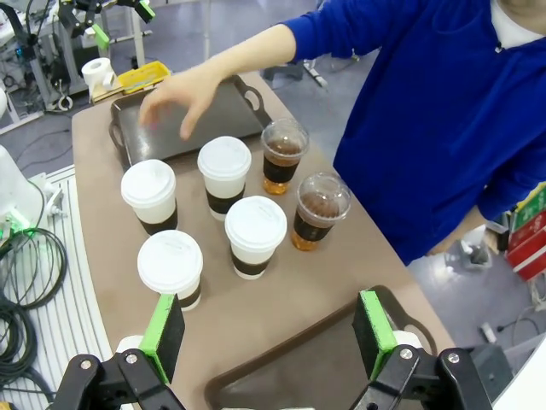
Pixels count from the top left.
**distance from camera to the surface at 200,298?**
532 millimetres.

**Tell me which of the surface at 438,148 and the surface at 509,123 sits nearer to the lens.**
The surface at 509,123.

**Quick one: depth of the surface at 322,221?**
488 millimetres.

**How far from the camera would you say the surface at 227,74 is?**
487 millimetres.

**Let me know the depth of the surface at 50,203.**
696 millimetres.

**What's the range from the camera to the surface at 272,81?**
2421 millimetres.

